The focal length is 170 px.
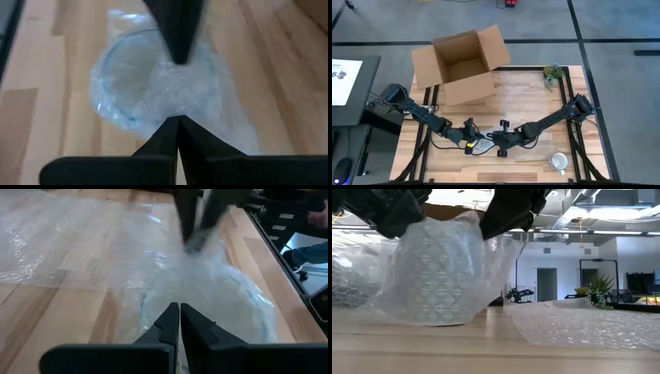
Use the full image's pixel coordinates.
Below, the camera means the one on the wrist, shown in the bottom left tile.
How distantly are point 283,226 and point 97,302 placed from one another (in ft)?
2.19

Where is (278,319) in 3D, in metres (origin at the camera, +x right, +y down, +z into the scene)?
(0.170, 0.055, 0.245)

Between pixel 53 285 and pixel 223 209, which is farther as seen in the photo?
pixel 53 285

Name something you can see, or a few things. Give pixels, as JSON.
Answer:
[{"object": "bubble wrap", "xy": [179, 298]}]

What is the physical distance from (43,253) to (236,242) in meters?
0.38

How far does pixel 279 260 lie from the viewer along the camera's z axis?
34.6 centimetres

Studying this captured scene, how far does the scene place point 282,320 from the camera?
24.5 centimetres

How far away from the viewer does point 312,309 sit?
10.06 inches

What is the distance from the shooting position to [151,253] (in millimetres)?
315

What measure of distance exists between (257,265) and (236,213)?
229 millimetres

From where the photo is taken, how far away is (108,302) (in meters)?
0.23

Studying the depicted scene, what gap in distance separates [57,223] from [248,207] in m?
0.53

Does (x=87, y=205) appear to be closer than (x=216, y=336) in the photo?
No

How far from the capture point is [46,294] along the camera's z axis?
0.756 feet

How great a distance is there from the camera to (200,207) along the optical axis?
126mm

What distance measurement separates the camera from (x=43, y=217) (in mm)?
358

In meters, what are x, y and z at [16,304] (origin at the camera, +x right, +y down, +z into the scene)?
(-0.196, 0.028, 0.216)

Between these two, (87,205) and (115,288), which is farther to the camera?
(87,205)
